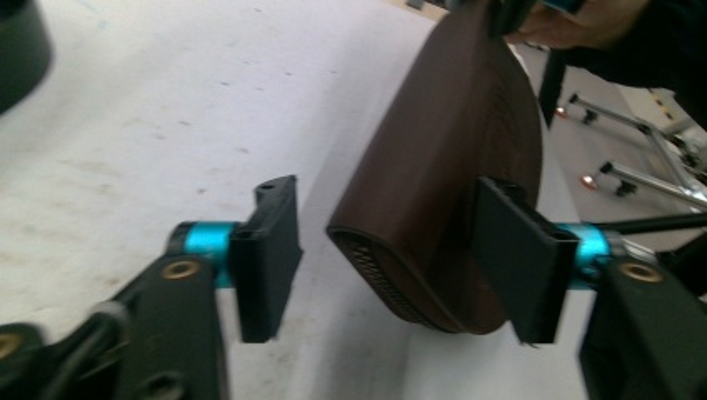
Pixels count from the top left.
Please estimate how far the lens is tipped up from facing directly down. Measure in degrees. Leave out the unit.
44
